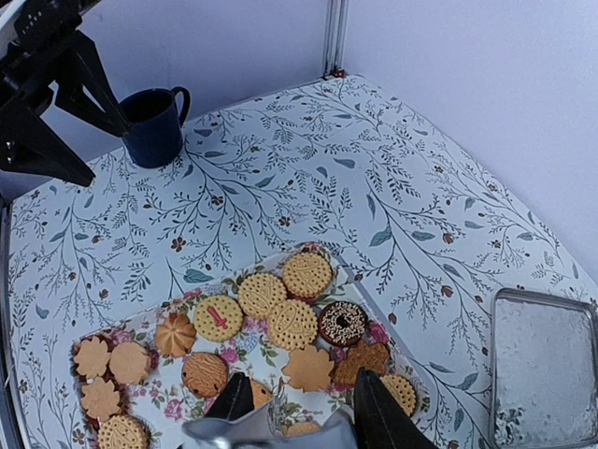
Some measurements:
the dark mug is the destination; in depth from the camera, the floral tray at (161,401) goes farther
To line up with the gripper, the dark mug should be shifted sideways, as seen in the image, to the right.
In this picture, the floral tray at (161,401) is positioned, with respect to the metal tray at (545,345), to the left.
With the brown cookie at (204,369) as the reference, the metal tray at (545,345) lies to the right in the picture.
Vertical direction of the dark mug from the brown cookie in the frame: up
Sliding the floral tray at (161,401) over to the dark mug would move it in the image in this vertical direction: up.
